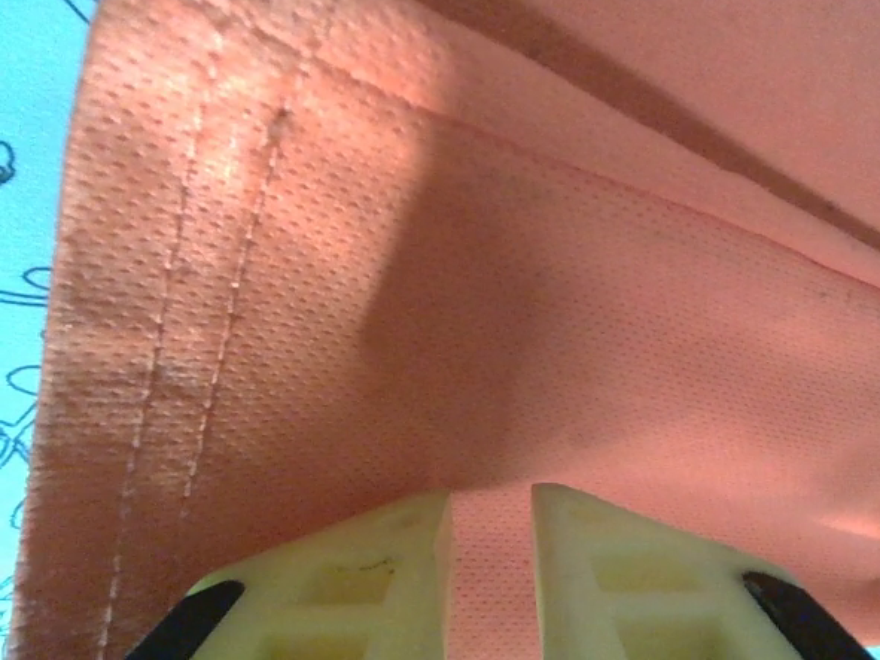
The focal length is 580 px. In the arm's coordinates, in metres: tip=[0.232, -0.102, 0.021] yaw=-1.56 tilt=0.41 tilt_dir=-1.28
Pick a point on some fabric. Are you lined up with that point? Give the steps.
Fabric: pixel (484, 221)
Going straight down, the gripper lands at: (482, 500)
Gap right in the image ≈ 0.002 m
Gap up in the image ≈ 0.047 m
Image right, in the arm's axes = (cos(yaw), sin(yaw)) = (cos(-1.56), sin(-1.56)) = (0.011, -1.000)
Image up, in the arm's axes = (-sin(yaw), cos(yaw)) = (1.000, 0.011)
Move = gap right * image right + gap up * image up = 0.002 * (0.011, -1.000) + 0.047 * (1.000, 0.011) = (0.047, -0.001) m
Goal = tip + move = (0.232, -0.102) + (0.047, -0.001) = (0.279, -0.103) m
Length of the move = sqrt(0.047^2 + (-0.001)^2) = 0.047 m
Lined up (within 0.02 m)? 0.047 >= 0.02, so no
